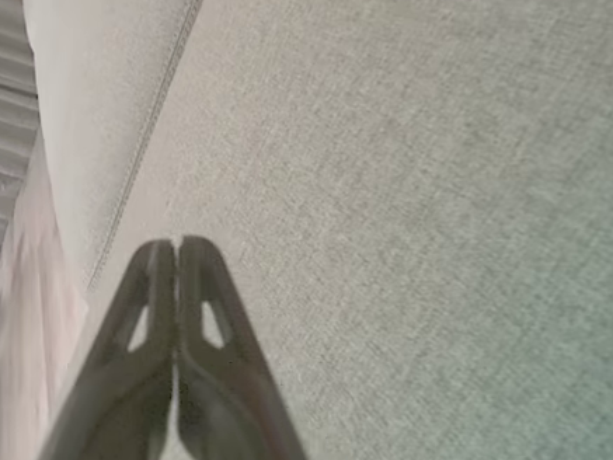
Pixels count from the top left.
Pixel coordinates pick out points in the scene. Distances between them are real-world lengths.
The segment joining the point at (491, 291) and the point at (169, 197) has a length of 8 inches.
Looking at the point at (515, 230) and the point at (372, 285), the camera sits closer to the point at (515, 230).
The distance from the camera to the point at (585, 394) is 6 inches.
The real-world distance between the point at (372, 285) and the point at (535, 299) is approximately 2 inches.
